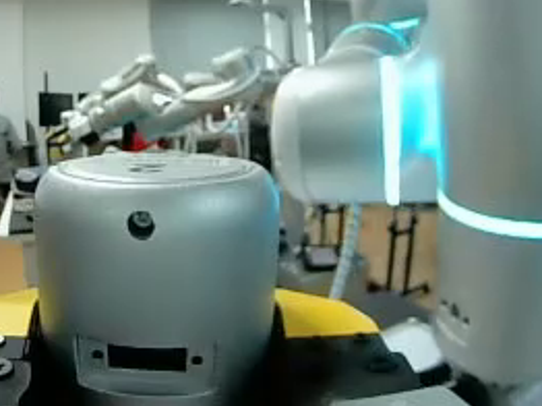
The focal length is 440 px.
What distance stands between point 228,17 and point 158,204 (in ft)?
17.156

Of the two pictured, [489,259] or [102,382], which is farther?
[489,259]

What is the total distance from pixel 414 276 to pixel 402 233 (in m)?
0.624

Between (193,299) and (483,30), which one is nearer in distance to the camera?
(193,299)

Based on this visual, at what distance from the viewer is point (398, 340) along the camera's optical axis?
62.2 centimetres

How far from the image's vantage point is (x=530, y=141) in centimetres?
13.5

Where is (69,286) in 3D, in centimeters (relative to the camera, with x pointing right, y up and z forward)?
(-3.5, -1.6, 7.3)

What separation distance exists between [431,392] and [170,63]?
493.2cm

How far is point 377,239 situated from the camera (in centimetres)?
333.4

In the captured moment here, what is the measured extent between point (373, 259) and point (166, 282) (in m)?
2.980

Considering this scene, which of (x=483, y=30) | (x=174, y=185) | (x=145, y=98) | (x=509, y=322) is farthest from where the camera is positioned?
(x=145, y=98)

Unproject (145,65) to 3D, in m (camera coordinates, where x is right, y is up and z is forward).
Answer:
(-0.681, 0.753, 2.252)

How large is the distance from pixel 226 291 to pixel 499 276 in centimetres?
12.8

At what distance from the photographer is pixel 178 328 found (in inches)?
2.94

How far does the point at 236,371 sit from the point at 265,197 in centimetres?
3.5

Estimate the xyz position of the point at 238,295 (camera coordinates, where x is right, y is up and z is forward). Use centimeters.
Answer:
(-0.5, -1.7, 8.0)

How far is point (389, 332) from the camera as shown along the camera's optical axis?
0.644 metres

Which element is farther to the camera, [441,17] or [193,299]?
[441,17]

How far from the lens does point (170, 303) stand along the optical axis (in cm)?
7.3

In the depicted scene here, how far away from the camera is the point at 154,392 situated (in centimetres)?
7.6

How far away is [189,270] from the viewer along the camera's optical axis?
74 mm

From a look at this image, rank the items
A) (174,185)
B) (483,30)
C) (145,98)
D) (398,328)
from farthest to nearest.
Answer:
(145,98) → (398,328) → (483,30) → (174,185)

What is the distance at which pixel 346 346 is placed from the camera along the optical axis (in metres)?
0.087
